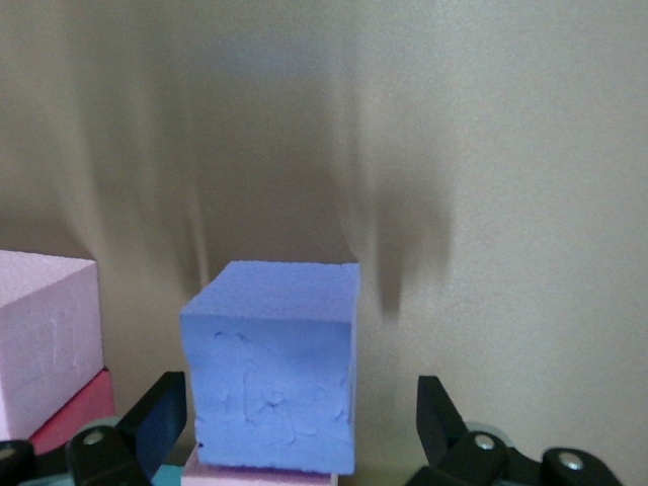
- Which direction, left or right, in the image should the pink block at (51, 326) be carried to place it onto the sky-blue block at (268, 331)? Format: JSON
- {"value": "right"}
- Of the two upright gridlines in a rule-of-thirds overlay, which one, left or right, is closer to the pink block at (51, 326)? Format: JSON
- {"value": "left"}
